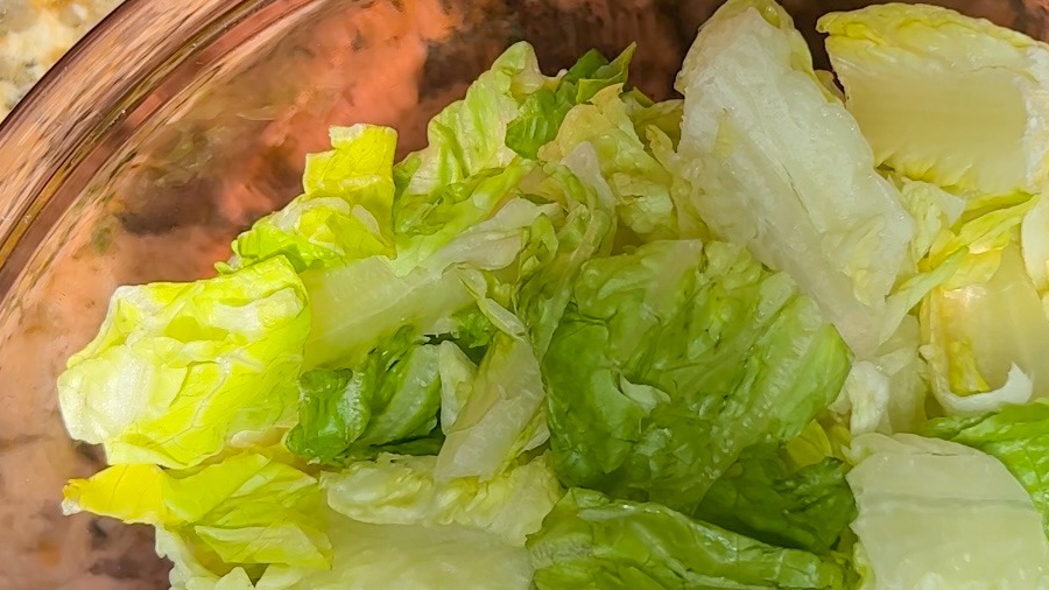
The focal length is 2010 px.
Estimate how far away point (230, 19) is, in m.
0.347
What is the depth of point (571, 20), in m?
0.360
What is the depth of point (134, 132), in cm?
34.7
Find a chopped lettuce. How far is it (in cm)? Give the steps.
Position in the image: (790, 168)
Edge pixels: (711, 20), (882, 339)
Size in the image = sqrt((882 - 711)^2 + (339 - 20)^2) = 362 px
Actual size: about 5.9 cm
Distance = focal length * actual size / size in the image = 2010 * 5.9 / 362 = 32.8 cm
